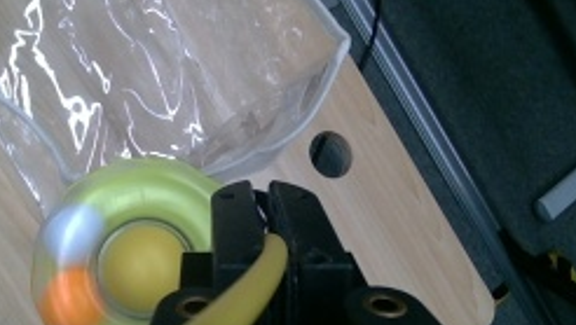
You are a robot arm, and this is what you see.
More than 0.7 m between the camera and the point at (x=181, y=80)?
no
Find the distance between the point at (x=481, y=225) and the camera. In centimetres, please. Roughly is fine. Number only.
150
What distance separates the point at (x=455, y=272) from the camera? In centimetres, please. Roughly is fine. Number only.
57
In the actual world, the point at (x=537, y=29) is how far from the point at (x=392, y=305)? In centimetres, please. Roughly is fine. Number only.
191
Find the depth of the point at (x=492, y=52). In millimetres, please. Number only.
1657
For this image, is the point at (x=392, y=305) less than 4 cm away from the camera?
no
